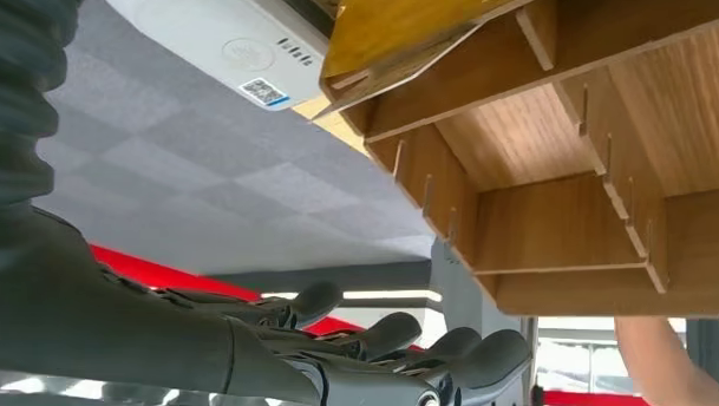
What's the camera depth reading for the point at (713, 112), in m? -> Approx. 0.203 meters.
Could you estimate how far the point at (489, 4) is from the camera, in m? -> Approx. 0.170 meters.
What's the as-the-crow-flies distance from the point at (567, 262) to the point at (489, 4), in m? -> Approx. 0.136 meters.
Give me the range from the camera to the point at (657, 86). Report lengths in m. -> Approx. 0.206 meters.
Does the point at (701, 346) appear deeper in the image than the point at (542, 183)? True or false? -> True.
